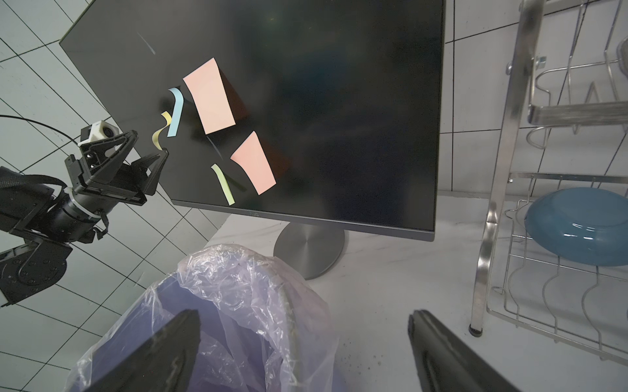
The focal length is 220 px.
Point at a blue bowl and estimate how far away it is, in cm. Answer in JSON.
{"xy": [559, 227], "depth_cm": 30.3}
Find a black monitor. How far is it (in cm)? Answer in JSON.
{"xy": [330, 70], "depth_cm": 21.8}
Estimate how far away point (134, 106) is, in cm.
41.2
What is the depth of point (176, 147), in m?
0.43
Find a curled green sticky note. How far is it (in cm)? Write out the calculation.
Location: (217, 169)
Opposite edges: (214, 164), (233, 203)
Span in pixels = sqrt((233 - 214)^2 + (203 - 164)^2) = 43 px
Physical span: about 8.3 cm
Distance = focal length * physical span / span in pixels = 220 * 8.3 / 43 = 42.5 cm
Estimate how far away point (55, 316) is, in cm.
56.3
